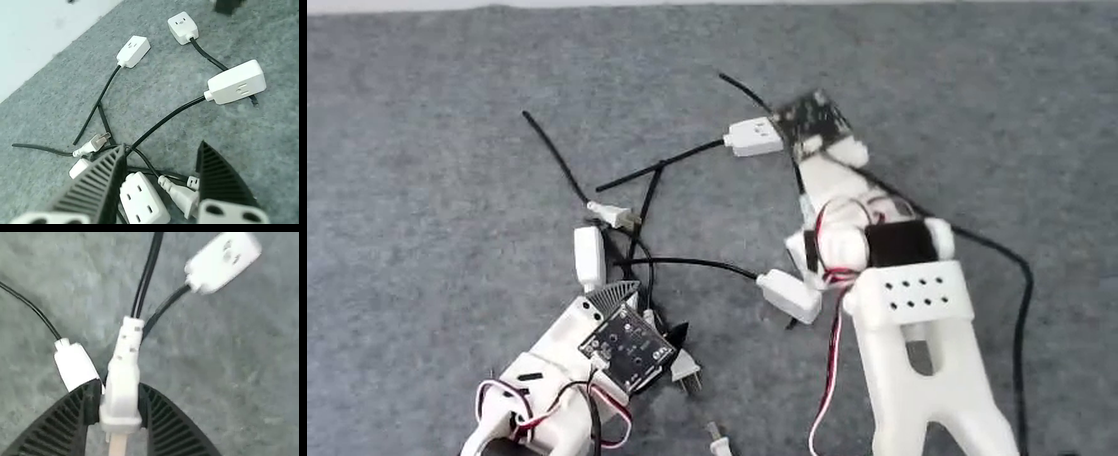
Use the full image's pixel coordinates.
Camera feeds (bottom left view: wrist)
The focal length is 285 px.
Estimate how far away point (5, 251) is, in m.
0.200
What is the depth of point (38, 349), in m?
0.201
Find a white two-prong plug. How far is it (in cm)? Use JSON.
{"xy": [120, 383], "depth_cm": 11.4}
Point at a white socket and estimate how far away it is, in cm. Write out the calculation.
Position in the image: (222, 255)
Endpoints: (207, 243), (235, 277)
Size in the image = √((235 − 207)² + (277 − 243)²) = 44 px
Physical size ≈ 3.2 cm
Distance from the camera = focal length × physical size / size in the image = 285 × 3.2 / 44 = 20.7 cm
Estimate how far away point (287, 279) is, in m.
0.239
